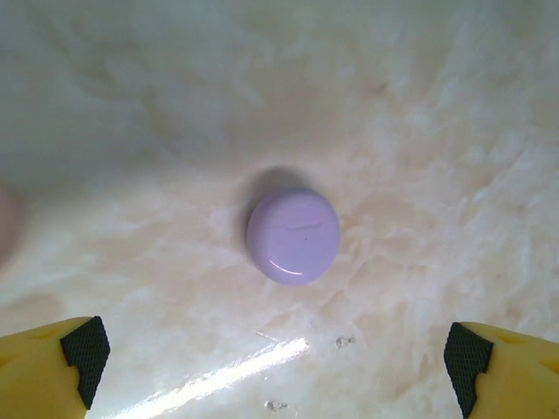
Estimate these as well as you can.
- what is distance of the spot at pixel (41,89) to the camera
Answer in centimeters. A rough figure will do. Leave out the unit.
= 13
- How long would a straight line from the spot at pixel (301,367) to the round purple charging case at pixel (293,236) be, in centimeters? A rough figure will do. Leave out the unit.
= 8
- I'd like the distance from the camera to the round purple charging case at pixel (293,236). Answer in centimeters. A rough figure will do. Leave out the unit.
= 16
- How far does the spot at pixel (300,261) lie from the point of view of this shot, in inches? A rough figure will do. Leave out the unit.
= 7
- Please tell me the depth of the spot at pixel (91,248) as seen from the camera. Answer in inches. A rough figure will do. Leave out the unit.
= 6
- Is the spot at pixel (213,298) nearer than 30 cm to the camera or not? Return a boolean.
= True
